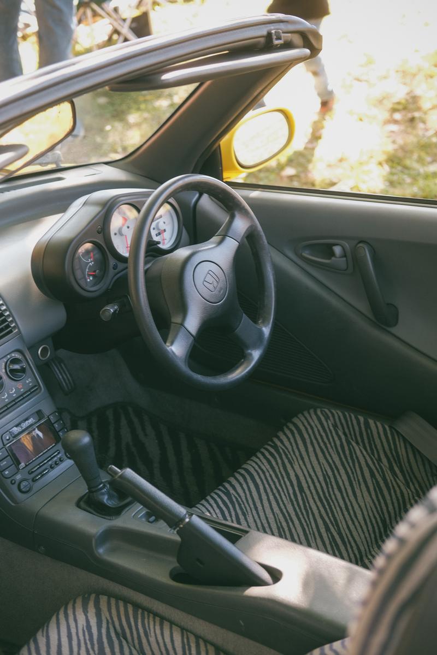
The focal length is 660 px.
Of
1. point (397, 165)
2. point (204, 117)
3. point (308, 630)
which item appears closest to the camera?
point (308, 630)

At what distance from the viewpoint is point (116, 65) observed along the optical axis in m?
1.03

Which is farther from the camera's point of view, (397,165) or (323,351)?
(397,165)

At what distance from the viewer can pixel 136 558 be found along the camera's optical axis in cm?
127

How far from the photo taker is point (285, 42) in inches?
54.8

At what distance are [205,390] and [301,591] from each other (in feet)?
1.65

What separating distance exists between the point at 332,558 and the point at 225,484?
0.53 metres

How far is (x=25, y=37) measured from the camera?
11.4 feet

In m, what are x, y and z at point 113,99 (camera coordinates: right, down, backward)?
(-0.43, -0.92, -2.67)

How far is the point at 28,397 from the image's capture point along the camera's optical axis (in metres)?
1.53

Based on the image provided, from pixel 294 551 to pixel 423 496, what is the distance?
0.60m

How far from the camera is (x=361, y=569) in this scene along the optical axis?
43.4 inches

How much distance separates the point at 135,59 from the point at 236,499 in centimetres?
100

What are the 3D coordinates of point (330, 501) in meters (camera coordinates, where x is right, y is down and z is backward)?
(0.27, 0.42, -1.59)

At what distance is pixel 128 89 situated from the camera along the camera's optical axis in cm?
115

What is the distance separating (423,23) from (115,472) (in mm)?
3726

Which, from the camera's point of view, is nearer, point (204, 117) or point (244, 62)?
point (244, 62)

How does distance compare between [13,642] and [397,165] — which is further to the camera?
[397,165]

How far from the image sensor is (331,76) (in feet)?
12.7

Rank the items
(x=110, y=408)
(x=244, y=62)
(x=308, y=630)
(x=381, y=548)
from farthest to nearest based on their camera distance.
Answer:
(x=110, y=408)
(x=381, y=548)
(x=244, y=62)
(x=308, y=630)

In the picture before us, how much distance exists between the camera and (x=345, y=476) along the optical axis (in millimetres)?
1648

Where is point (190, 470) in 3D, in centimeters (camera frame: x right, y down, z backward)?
(-8, 43, -198)

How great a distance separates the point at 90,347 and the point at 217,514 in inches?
23.1
